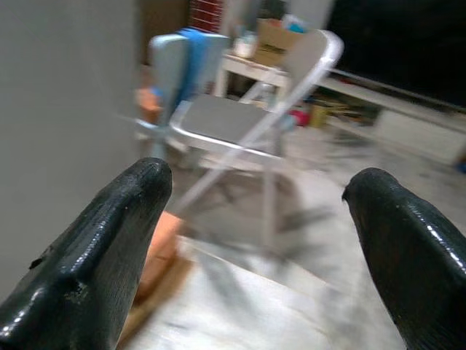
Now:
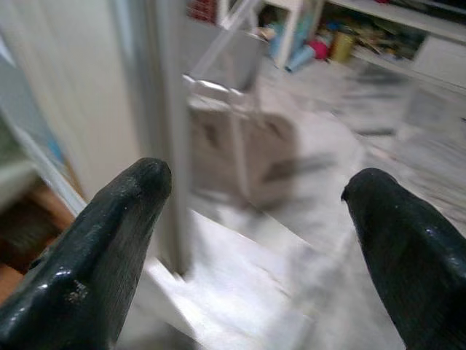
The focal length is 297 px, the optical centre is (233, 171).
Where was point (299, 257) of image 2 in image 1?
[327, 298]
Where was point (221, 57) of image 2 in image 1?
[265, 130]
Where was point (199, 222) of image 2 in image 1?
[233, 271]
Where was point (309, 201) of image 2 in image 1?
[321, 248]
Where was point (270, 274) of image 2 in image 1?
[305, 315]
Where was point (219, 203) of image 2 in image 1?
[247, 253]
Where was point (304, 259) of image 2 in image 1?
[332, 300]
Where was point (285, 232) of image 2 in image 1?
[309, 276]
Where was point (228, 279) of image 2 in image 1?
[271, 323]
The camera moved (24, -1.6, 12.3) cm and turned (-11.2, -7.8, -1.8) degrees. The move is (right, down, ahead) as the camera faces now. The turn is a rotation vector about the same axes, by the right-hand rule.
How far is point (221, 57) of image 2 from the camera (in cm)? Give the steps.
Match in image 1: (265, 130)
Lens distortion: small
Without the rotation = (265, 130) rotated by (11.2, 7.8, 1.8) degrees = (312, 68)
Disparity in x = 312 - 221 = 91 px
Pixels from centre = 312 - 233 = 79 px
Depth = (focal length × move right - pixels from centre × move ahead) / disparity = (297 × 24 - 79 × 12.3) / 91 = (7128 - 971.7) / 91 = 6156.3 / 91 = 67.7 cm
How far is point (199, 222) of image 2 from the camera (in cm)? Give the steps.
Match in image 1: (233, 271)
Lens distortion: small
Without the rotation = (233, 271) rotated by (11.2, 7.8, 1.8) degrees = (271, 211)
Disparity in x = 271 - 199 = 72 px
Pixels from centre = 271 - 233 = 38 px
Depth = (focal length × move right - pixels from centre × move ahead) / disparity = (297 × 24 - 38 × 12.3) / 72 = (7128 - 467.4) / 72 = 6660.6 / 72 = 92.5 cm
